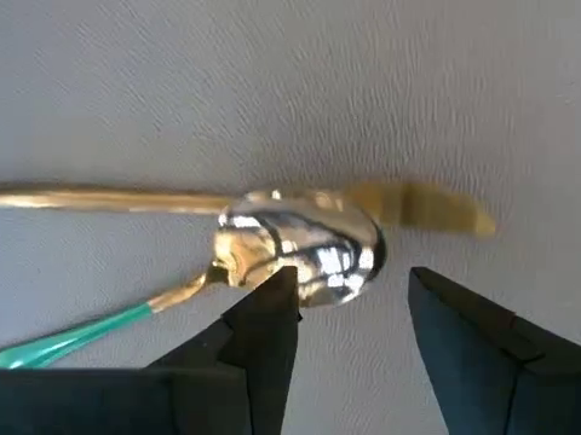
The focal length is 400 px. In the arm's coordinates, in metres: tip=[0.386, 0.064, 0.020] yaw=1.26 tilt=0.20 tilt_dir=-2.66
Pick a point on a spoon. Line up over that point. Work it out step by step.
Spoon: at (299, 254)
Going straight down, the gripper lands at: (363, 259)
Gap right in the picture ≈ -0.021 m
Gap up in the picture ≈ 0.002 m
Picture right, in the arm's axes = (cos(yaw), sin(yaw)) = (cos(1.26), sin(1.26)) = (0.306, 0.952)
Picture up, in the arm's axes = (-sin(yaw), cos(yaw)) = (-0.952, 0.306)
Move = gap right × picture right + gap up × picture up = -0.021 × (0.306, 0.952) + 0.002 × (-0.952, 0.306) = (-0.008, -0.019) m
Target = tip + move = (0.386, 0.064) + (-0.008, -0.019) = (0.378, 0.045) m
Distance to move = √((-0.008)² + (-0.019)²) = 0.021 m
Lined up to begin with (within 0.02 m)? 0.021 ≥ 0.02, so no
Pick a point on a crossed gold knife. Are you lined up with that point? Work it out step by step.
Crossed gold knife: at (81, 201)
Going straight down, the gripper lands at: (363, 259)
Gap right in the picture ≈ -0.109 m
Gap up in the picture ≈ 0.016 m
Picture right, in the arm's axes = (cos(yaw), sin(yaw)) = (cos(1.26), sin(1.26)) = (0.306, 0.952)
Picture up, in the arm's axes = (-sin(yaw), cos(yaw)) = (-0.952, 0.306)
Move = gap right × picture right + gap up × picture up = -0.109 × (0.306, 0.952) + 0.016 × (-0.952, 0.306) = (-0.049, -0.099) m
Target = tip + move = (0.386, 0.064) + (-0.049, -0.099) = (0.337, -0.035) m
Distance to move = √((-0.049)² + (-0.099)²) = 0.110 m
Lined up (within 0.02 m)? 0.110 ≥ 0.02, so no
